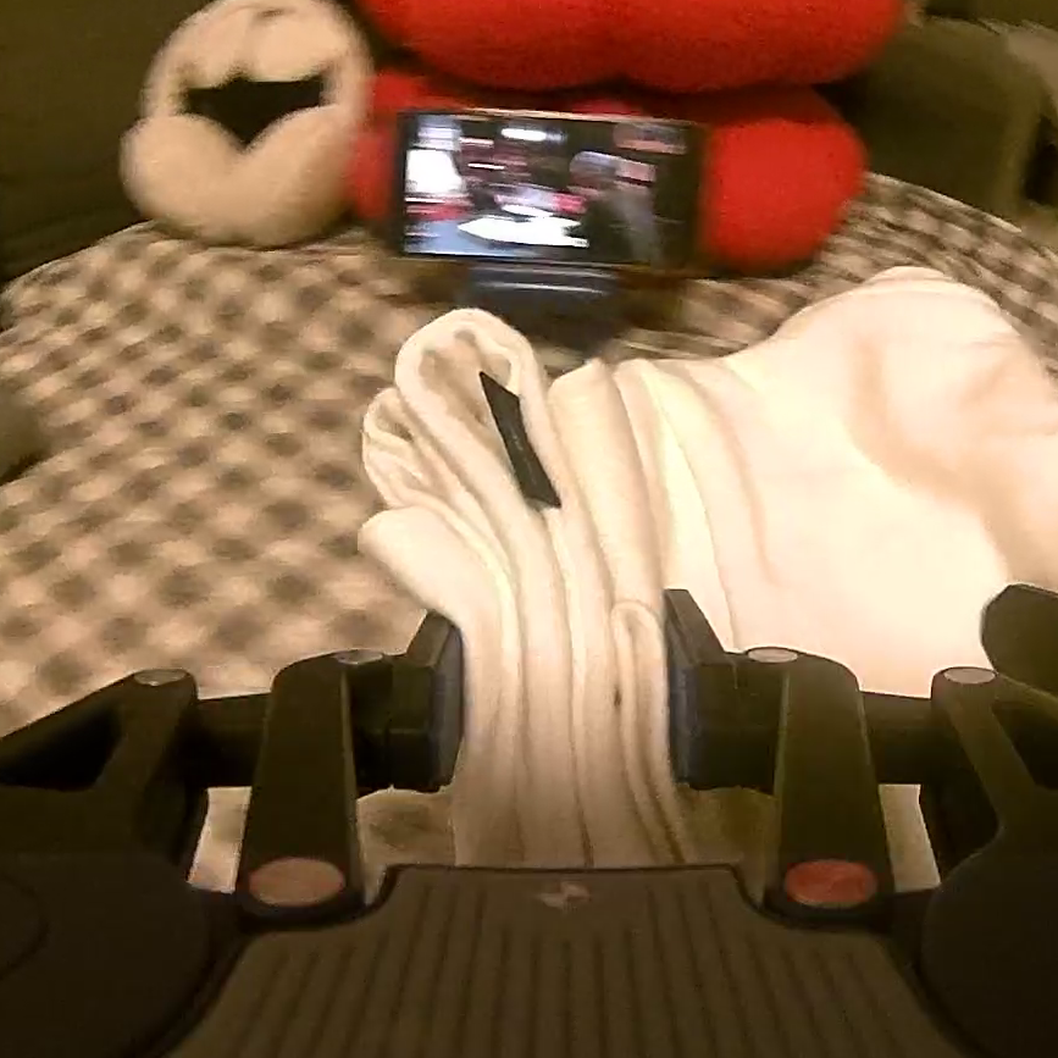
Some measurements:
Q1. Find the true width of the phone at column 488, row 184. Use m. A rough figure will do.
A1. Approximately 0.08 m

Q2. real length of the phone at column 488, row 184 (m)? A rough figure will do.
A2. Approximately 0.15 m

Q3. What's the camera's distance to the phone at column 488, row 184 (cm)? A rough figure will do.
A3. Approximately 44 cm

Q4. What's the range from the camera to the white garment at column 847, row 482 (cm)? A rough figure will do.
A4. Approximately 20 cm

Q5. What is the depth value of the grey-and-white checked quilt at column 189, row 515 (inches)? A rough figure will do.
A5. Approximately 15 in

